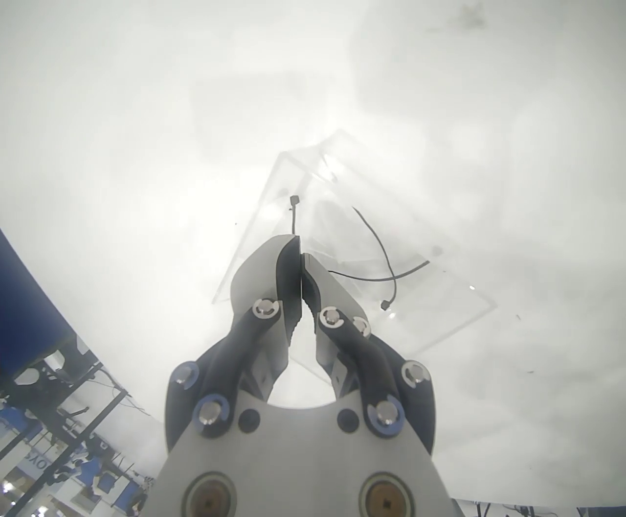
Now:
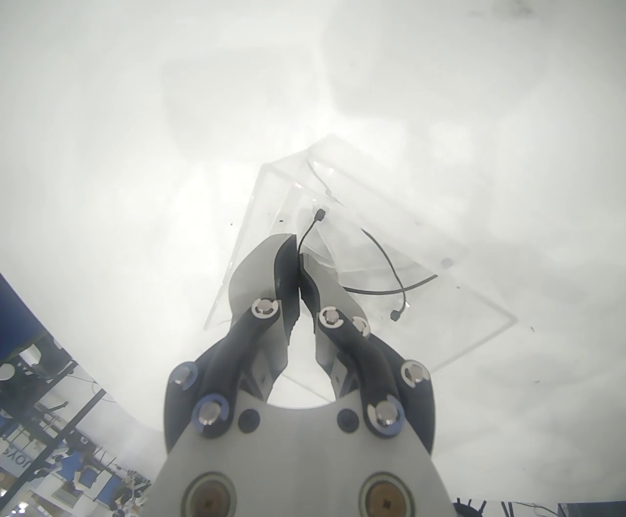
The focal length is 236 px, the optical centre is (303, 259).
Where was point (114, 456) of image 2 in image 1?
[132, 462]
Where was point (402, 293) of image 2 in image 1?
[393, 282]
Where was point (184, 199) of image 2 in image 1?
[198, 202]
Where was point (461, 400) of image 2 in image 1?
[460, 390]
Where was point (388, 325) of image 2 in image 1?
[382, 314]
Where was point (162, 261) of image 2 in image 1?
[179, 258]
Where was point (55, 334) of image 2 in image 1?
[80, 331]
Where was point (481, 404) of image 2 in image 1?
[480, 395]
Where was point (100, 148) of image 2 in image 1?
[128, 160]
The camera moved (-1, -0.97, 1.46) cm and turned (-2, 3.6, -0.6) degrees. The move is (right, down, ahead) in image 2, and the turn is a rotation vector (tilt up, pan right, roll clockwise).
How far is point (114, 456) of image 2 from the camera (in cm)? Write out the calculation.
Same point in image 1: (132, 462)
Lens distortion: too large to triangulate
Depth ≈ 329.5 cm
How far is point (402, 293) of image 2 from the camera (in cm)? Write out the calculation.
Same point in image 1: (393, 282)
Lens distortion: small
With the camera's turn undone = (393, 282) rotated by (2, -3.6, 0.6) degrees = (376, 274)
Parallax in x = 376 - 402 = -26 px
Pixels from centre = 376 - 303 = 73 px
Depth = (focal length × move right - pixels from centre × move ahead) / parallax = (236 × (-1) - 73 × 1.46) / (-26) = (-236 - 106.58) / (-26) = -342.58 / (-26) = 13.2 cm
